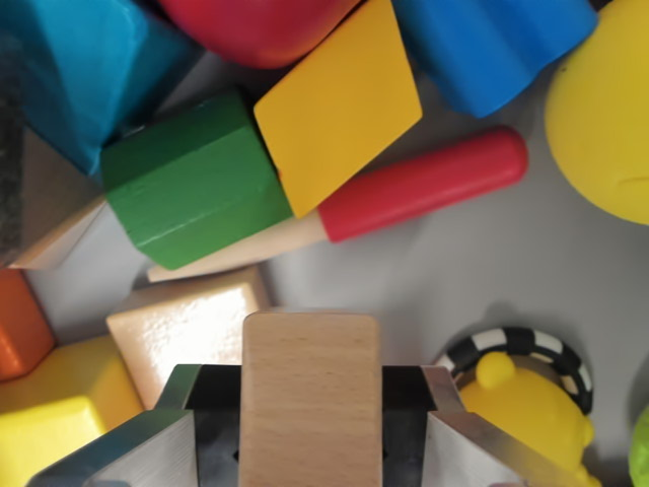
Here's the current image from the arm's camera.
Which one is farther, camera-wise: the spot at pixel (253, 330) or the spot at pixel (116, 329)?

the spot at pixel (116, 329)

The spot at pixel (363, 177) is how far from the camera?

0.151 m

In terms of distance from the camera, does the spot at pixel (153, 70) exceed the spot at pixel (437, 92)? Reply YES or NO.

NO

What's the depth of the spot at pixel (68, 88) in this frame?

0.117 m

how far away is the spot at pixel (199, 418) from the camera in this shot

0.106 m

How far is the spot at pixel (116, 329) located from the spot at pixel (153, 70)?

0.077 m

Next, the distance between the spot at pixel (199, 418) and the spot at pixel (437, 92).

0.112 m

